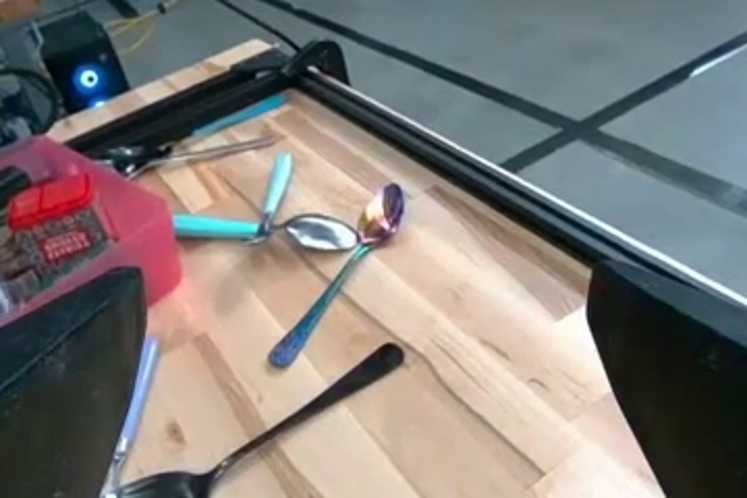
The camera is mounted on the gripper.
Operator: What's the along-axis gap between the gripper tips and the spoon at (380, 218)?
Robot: about 37.6 cm
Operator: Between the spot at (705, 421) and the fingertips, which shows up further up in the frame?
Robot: the fingertips
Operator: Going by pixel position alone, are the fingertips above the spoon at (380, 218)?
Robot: no
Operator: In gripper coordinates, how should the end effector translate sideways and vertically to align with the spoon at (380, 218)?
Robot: right 3.5 cm / down 14.7 cm
